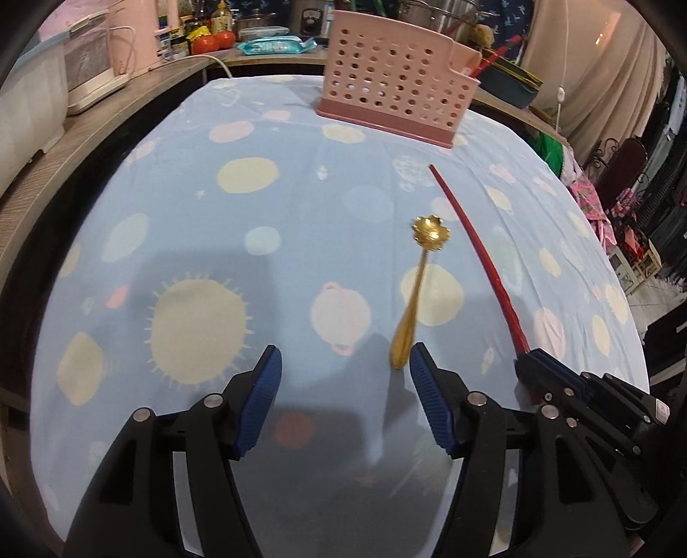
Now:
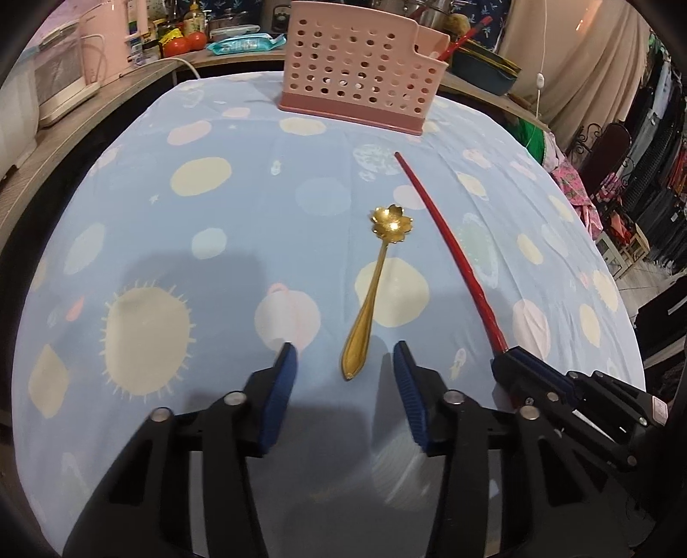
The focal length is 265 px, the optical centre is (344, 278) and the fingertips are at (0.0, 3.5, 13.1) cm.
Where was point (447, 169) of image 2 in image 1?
[477, 183]
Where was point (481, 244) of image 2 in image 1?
[507, 255]
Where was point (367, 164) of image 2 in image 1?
[406, 175]
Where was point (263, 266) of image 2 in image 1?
[314, 265]
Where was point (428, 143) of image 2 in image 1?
[459, 156]
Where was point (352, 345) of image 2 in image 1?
[398, 341]
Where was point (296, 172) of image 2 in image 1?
[341, 178]
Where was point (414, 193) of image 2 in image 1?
[449, 205]
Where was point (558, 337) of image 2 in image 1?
[572, 344]
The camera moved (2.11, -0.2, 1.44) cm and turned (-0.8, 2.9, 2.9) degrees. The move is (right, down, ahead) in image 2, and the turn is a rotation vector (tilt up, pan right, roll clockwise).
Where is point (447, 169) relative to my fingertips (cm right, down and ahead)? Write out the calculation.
Same point in image 1: (477, 183)
Lens distortion: too large to triangulate
Depth by eye ≈ 24.6 cm
Right of the camera ≈ 10.8 cm
Down from the camera ≈ -11.4 cm
Offset = (right, down, depth) − fingertips = (10.8, -11.4, 24.6) − (0.0, 3.5, 13.1) = (10.8, -14.9, 11.5) cm
Between the fingers? no
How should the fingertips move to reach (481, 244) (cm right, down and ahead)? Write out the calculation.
Same point in image 1: (507, 255)
Lens distortion: too large to triangulate
Depth by eye ≈ 19.2 cm
Right of the camera ≈ 11.1 cm
Down from the camera ≈ -2.8 cm
Offset = (right, down, depth) − fingertips = (11.1, -2.8, 19.2) − (0.0, 3.5, 13.1) = (11.1, -6.3, 6.1) cm
Between the fingers? no
